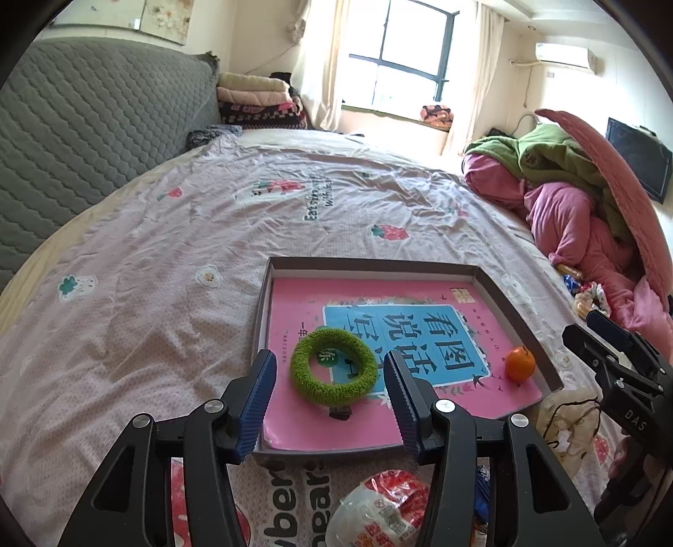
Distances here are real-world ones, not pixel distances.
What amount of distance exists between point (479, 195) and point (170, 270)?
3.251ft

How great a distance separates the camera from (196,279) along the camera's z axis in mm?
280

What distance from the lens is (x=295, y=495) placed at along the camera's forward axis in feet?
0.45

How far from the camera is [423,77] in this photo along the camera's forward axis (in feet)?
8.05

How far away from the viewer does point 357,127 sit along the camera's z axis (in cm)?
240.0

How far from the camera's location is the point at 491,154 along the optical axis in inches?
30.76

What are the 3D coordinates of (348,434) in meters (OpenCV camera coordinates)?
(0.012, 0.112, 0.178)

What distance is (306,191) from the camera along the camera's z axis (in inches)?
21.16

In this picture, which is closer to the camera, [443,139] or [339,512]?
[339,512]

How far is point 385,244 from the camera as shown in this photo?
424 millimetres

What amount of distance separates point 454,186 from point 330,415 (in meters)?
0.82

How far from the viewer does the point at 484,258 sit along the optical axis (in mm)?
436

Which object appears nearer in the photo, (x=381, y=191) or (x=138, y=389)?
(x=138, y=389)

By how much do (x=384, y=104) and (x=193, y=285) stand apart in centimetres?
355.5

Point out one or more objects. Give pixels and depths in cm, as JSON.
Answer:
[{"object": "tray", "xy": [506, 308], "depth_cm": 28.8}]

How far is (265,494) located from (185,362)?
0.14 metres

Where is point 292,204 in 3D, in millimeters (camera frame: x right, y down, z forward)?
(-78, -163, 481)

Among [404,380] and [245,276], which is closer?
[404,380]
